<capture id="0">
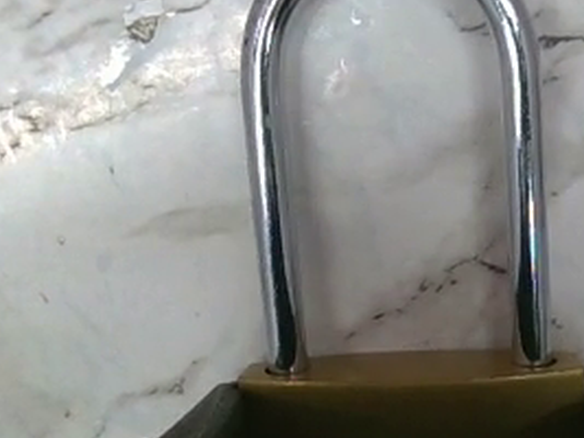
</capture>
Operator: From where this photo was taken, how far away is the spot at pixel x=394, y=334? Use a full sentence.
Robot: The spot at pixel x=394, y=334 appears at a camera distance of 5.8 inches.
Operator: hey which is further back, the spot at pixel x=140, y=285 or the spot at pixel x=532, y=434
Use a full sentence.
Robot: Seen from the camera, of the spot at pixel x=140, y=285 and the spot at pixel x=532, y=434 the further one is the spot at pixel x=140, y=285.
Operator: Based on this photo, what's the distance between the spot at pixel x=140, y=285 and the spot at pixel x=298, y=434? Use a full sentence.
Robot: The segment joining the spot at pixel x=140, y=285 and the spot at pixel x=298, y=434 has a length of 1.5 inches.
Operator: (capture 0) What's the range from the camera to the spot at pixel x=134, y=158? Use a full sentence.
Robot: From where the picture was taken, the spot at pixel x=134, y=158 is about 5.9 inches away.
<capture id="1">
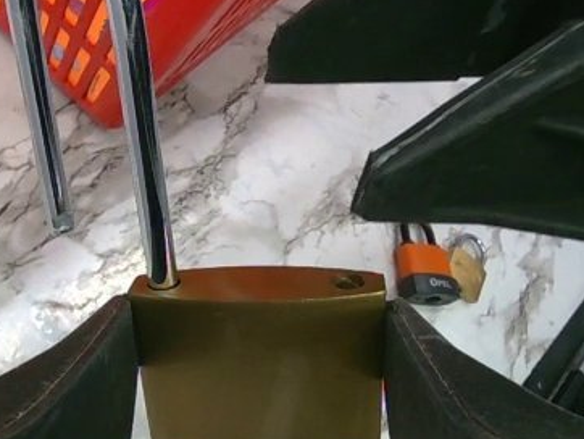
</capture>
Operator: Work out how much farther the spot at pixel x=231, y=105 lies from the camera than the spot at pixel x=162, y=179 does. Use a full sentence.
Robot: The depth gap between the spot at pixel x=162, y=179 and the farther spot at pixel x=231, y=105 is 12.5 inches.
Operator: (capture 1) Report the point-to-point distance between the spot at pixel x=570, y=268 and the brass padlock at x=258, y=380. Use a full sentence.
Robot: As the crow flies, the spot at pixel x=570, y=268 to the brass padlock at x=258, y=380 is 20.8 inches.
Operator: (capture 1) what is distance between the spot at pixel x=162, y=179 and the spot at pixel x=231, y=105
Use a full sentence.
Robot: From the spot at pixel x=162, y=179 to the spot at pixel x=231, y=105 it is 12.9 inches.
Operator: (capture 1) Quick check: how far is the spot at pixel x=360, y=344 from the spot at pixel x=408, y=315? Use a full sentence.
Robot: In the real scene, the spot at pixel x=360, y=344 and the spot at pixel x=408, y=315 are separated by 0.6 inches, point to point.
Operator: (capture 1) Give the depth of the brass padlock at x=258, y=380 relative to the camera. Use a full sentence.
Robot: The brass padlock at x=258, y=380 is at a depth of 5.5 inches.
